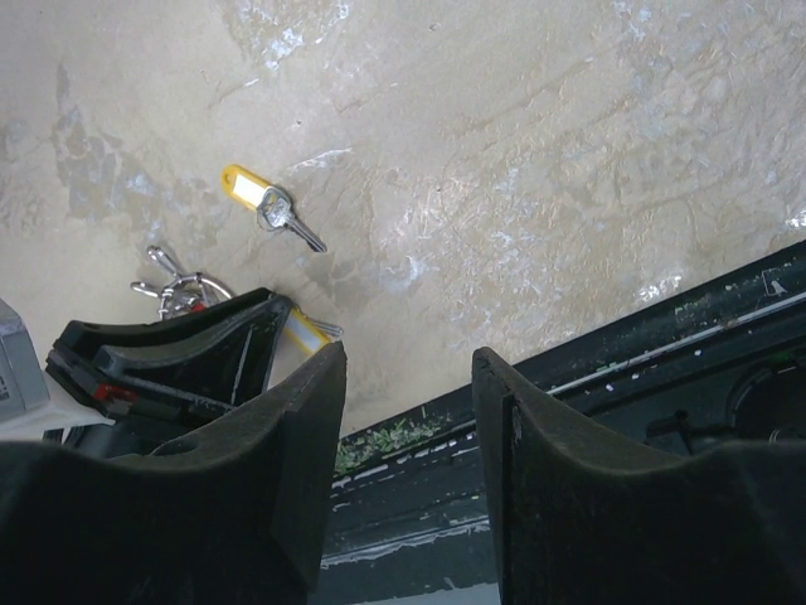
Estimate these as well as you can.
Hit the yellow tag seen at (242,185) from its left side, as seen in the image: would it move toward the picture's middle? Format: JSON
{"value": "yes"}

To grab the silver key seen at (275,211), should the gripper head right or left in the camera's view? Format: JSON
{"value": "left"}

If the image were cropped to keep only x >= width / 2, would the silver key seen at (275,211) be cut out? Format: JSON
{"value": "yes"}

